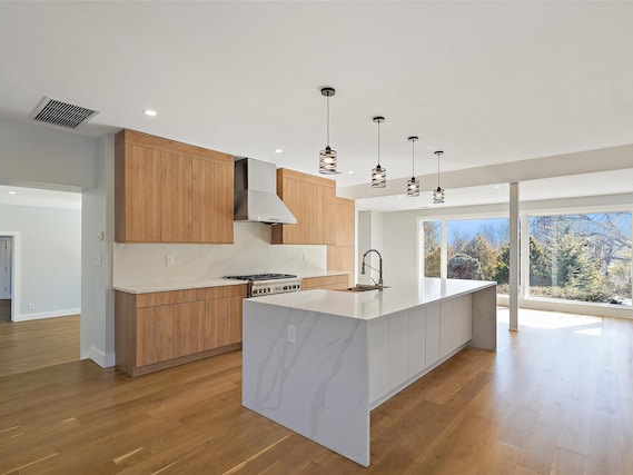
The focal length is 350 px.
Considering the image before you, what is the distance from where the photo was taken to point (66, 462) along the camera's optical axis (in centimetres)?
215

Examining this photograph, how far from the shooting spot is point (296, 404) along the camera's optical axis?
2.46 metres

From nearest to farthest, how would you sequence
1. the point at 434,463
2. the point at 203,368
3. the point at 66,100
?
the point at 434,463 < the point at 66,100 < the point at 203,368

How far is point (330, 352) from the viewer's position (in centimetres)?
226

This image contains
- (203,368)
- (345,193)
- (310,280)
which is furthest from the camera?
(345,193)

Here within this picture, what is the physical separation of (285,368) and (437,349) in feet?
5.87

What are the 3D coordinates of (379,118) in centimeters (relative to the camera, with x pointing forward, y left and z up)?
(328, -60, 112)

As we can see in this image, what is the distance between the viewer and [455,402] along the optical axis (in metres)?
2.86

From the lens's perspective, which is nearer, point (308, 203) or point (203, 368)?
point (203, 368)

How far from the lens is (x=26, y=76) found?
102 inches

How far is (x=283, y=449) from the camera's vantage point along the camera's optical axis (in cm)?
224

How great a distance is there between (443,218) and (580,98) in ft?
20.0

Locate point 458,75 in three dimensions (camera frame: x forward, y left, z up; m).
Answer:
(2.45, -1.02, 1.16)

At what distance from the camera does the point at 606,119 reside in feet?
10.6

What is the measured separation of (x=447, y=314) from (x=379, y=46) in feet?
9.24

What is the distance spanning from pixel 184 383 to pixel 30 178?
2.54 meters

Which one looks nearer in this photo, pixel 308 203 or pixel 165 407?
pixel 165 407

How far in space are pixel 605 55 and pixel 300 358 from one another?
2.80 meters

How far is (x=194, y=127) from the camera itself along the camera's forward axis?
3.64 meters

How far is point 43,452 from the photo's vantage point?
227 cm

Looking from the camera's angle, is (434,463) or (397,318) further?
(397,318)

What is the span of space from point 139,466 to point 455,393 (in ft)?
8.04

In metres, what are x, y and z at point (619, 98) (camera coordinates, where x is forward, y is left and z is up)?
(2.76, -2.47, 1.13)
